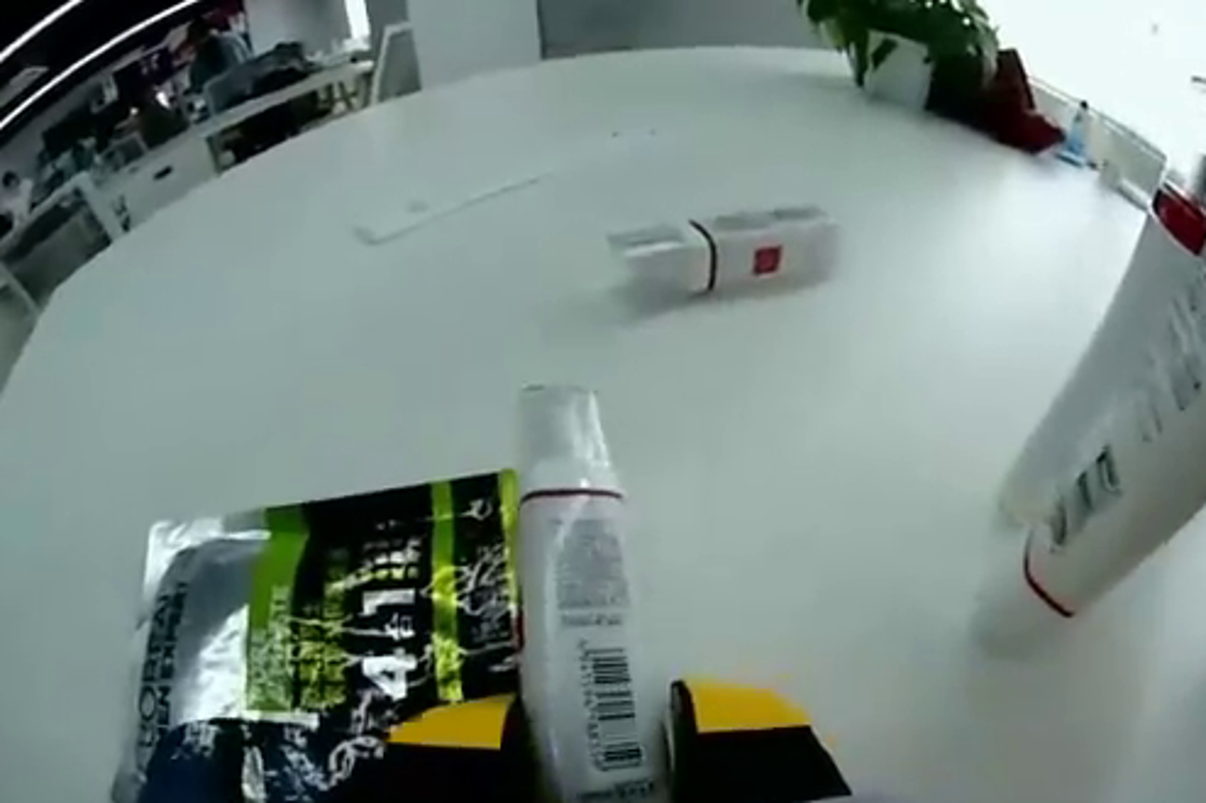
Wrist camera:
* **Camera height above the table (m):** 0.14
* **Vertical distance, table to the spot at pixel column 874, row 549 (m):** 0.00
